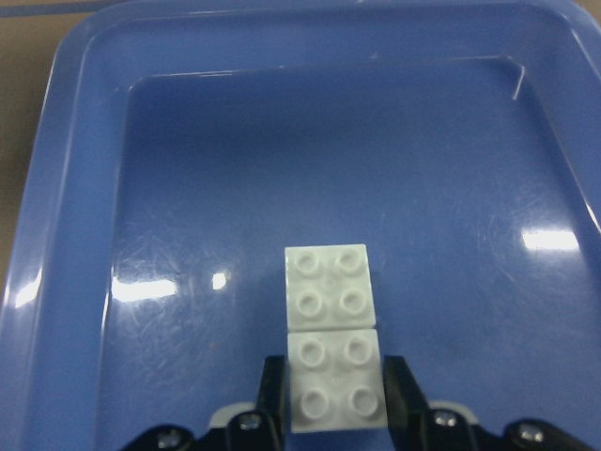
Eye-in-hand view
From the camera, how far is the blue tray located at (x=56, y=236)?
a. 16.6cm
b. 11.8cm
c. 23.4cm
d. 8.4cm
a.
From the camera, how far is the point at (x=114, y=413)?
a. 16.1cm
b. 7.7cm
a.
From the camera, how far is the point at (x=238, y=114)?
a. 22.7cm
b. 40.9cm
a.
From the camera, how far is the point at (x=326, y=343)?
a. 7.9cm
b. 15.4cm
b.
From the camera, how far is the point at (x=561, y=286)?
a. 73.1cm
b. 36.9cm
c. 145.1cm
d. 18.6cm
d.
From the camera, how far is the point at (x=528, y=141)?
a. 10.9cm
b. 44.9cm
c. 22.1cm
c.
